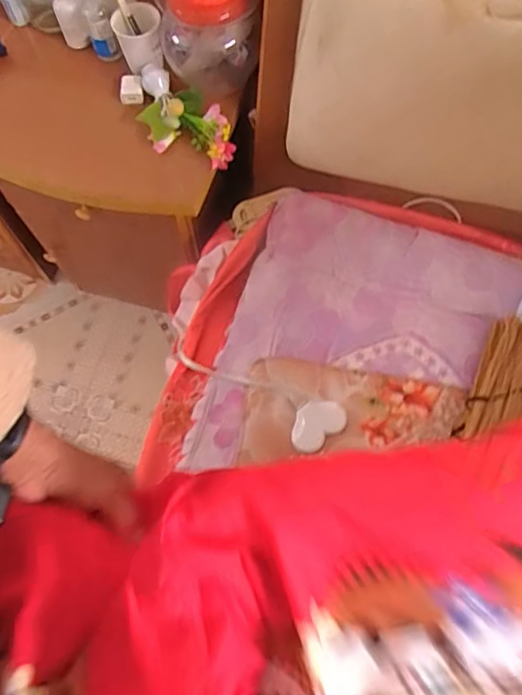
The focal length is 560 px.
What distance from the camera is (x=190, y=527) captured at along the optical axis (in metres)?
0.344

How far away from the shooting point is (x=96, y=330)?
126.2 cm

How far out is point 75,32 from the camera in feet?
2.617

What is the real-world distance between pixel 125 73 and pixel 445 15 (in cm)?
46.1

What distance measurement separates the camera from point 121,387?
1233mm

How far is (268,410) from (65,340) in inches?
25.73

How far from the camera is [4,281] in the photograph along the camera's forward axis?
127.7cm

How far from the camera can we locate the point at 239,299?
2.745 feet

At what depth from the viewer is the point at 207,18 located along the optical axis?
2.226 ft

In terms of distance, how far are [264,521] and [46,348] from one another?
1010mm

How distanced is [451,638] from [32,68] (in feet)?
3.173

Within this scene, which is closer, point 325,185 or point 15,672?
point 15,672

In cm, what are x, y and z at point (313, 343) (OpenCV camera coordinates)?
(7.5, -0.8, 81.6)

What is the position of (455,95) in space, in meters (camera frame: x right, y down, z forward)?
(0.245, -0.319, 0.683)

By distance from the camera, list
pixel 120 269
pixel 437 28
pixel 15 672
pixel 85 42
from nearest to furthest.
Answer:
pixel 15 672, pixel 437 28, pixel 85 42, pixel 120 269

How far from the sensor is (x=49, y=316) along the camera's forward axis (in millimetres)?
1270

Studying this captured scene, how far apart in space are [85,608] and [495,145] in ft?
2.292

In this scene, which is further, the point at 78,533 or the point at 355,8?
the point at 355,8

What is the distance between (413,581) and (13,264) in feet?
3.915

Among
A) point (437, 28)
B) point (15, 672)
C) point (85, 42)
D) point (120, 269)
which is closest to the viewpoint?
point (15, 672)

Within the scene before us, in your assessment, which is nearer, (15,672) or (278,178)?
(15,672)

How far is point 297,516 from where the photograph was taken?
1.127 feet

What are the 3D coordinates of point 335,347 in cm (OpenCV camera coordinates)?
(10.7, -0.2, 81.4)
